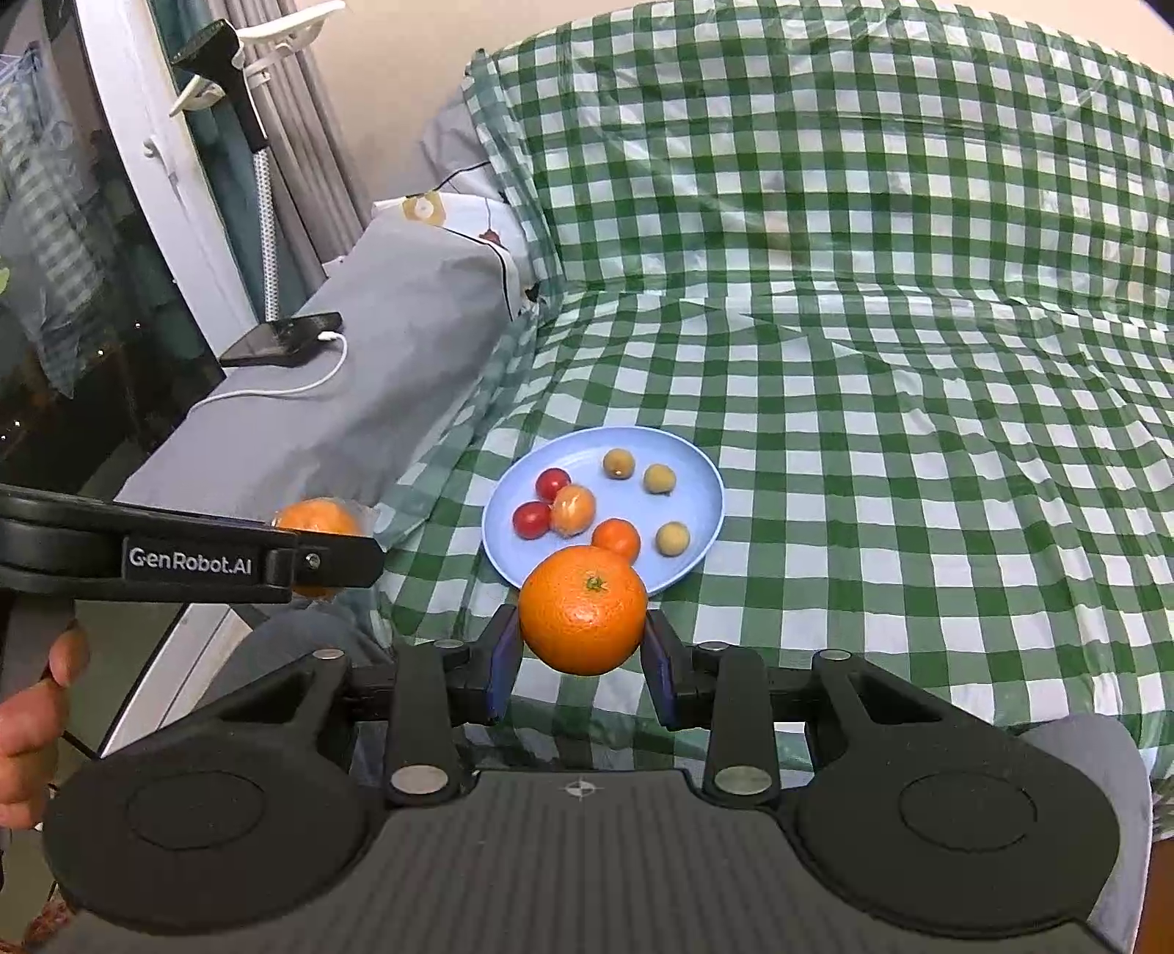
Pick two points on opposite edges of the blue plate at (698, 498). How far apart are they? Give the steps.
Real size: about 19.6 cm
Edge pixels: (489, 502), (723, 514)
Size in pixels = sqrt((723 - 489)^2 + (514 - 502)^2) = 234 px
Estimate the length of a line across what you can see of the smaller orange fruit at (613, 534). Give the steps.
Real size: about 3.6 cm
Edge pixels: (597, 527), (640, 547)
Size in pixels = sqrt((640 - 597)^2 + (547 - 527)^2) = 47 px
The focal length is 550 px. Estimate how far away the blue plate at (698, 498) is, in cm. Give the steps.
Distance = focal length * real size / size in pixels = 550 * 19.6 / 234 = 46.1 cm
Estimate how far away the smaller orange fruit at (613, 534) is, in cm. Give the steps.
Distance = focal length * real size / size in pixels = 550 * 3.6 / 47 = 42.1 cm
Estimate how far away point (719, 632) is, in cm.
36.0
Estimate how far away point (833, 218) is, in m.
0.62
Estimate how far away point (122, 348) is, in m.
0.86
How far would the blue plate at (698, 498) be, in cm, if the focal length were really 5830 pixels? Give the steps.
Distance = focal length * real size / size in pixels = 5830 * 19.6 / 234 = 488.3 cm
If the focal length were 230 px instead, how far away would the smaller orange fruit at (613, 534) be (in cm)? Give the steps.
Distance = focal length * real size / size in pixels = 230 * 3.6 / 47 = 17.6 cm
